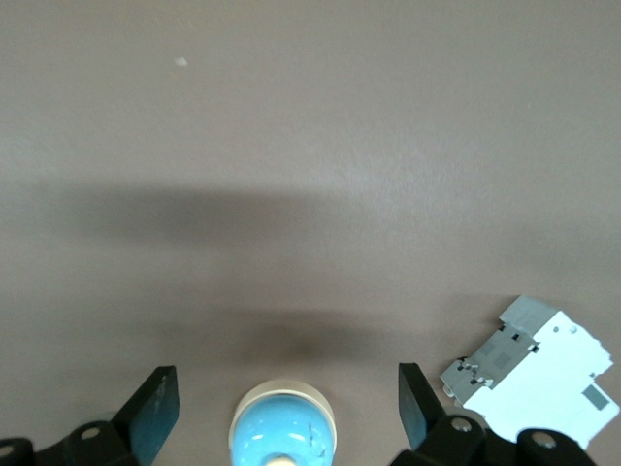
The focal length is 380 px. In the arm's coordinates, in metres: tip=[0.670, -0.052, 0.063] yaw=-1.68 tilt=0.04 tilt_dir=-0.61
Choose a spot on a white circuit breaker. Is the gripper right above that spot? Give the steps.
White circuit breaker: pixel (529, 378)
Spot straight below the gripper: (291, 326)
Gap right in the picture ≈ 0.126 m
Gap up in the picture ≈ -0.019 m
Picture right, in the arm's axes = (cos(yaw), sin(yaw)) = (cos(-1.68), sin(-1.68)) = (-0.109, -0.994)
Picture up, in the arm's axes = (-sin(yaw), cos(yaw)) = (0.994, -0.109)
Move = gap right * picture right + gap up * picture up = 0.126 * (-0.109, -0.994) + (-0.019) * (0.994, -0.109) = (-0.033, -0.123) m
Target = tip + move = (0.670, -0.052) + (-0.033, -0.123) = (0.637, -0.175) m
Length of the move = sqrt((-0.033)^2 + (-0.123)^2) = 0.127 m
Lined up (within 0.02 m)? 0.127 >= 0.02, so no
